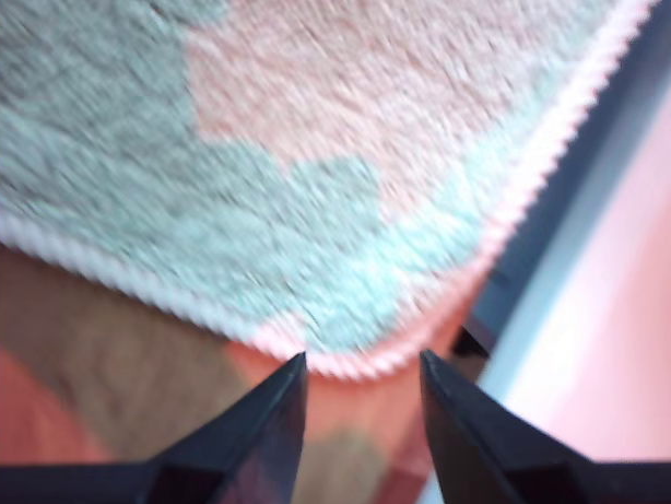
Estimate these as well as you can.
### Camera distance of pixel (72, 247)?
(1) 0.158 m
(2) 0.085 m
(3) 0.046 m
(1)

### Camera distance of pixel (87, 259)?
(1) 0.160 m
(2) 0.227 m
(1)

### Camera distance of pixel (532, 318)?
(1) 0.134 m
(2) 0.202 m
(2)

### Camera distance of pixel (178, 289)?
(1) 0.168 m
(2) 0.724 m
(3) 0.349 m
(1)

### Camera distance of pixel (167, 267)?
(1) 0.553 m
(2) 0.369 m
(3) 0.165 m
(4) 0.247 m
(3)

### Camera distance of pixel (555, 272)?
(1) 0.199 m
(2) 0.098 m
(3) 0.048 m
(1)

